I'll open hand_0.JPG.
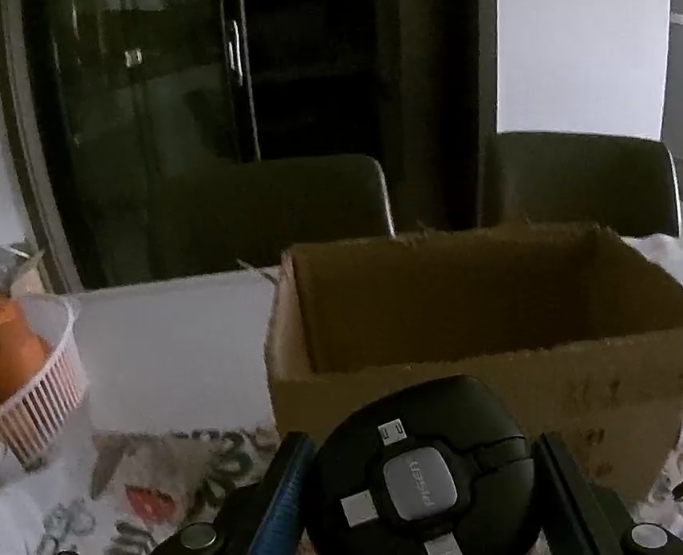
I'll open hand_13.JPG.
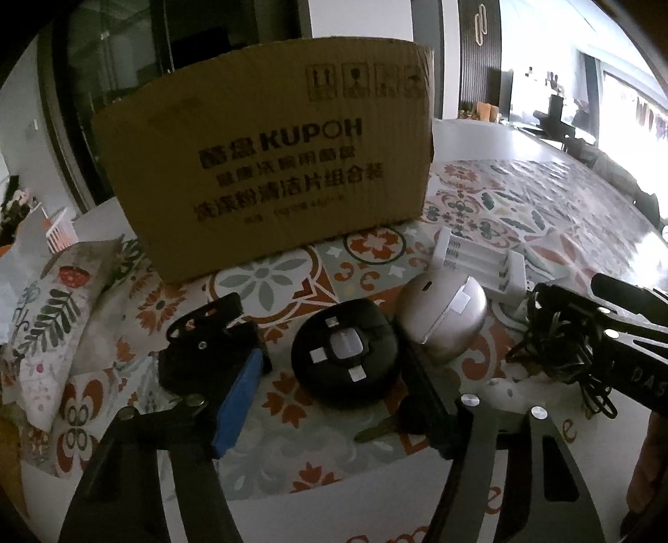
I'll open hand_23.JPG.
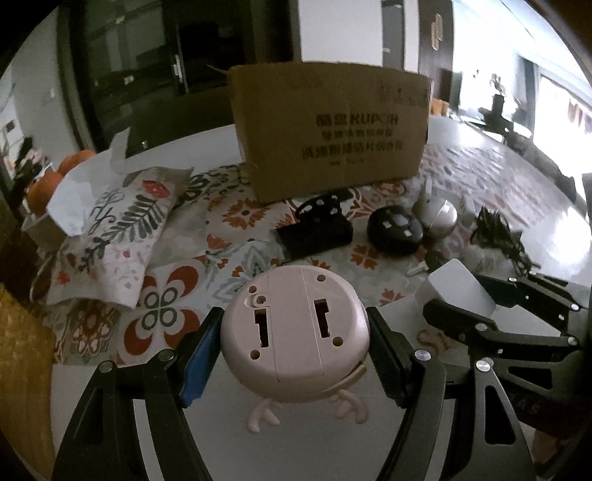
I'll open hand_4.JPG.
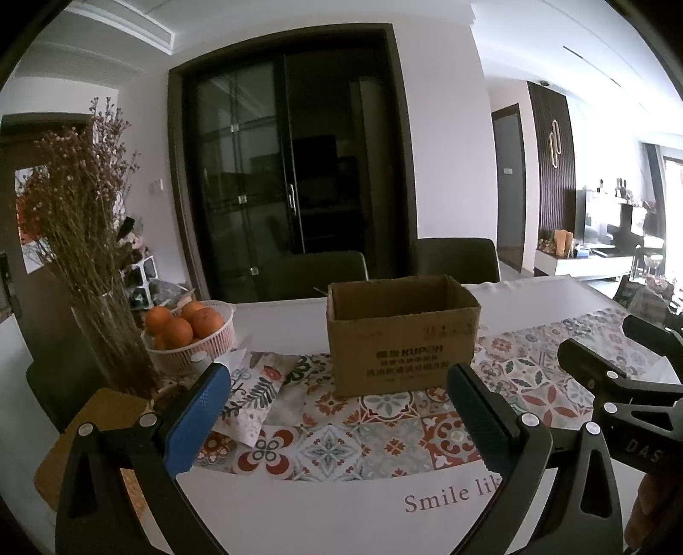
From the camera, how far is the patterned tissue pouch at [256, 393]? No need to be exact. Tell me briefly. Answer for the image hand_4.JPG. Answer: Roughly 37 centimetres.
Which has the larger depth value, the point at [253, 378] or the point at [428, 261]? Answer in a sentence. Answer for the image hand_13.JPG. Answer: The point at [428, 261] is deeper.
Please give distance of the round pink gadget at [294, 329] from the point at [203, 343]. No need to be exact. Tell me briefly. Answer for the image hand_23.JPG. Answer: Best guess: 4 centimetres.
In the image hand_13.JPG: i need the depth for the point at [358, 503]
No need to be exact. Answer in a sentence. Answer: It's about 8 centimetres away.
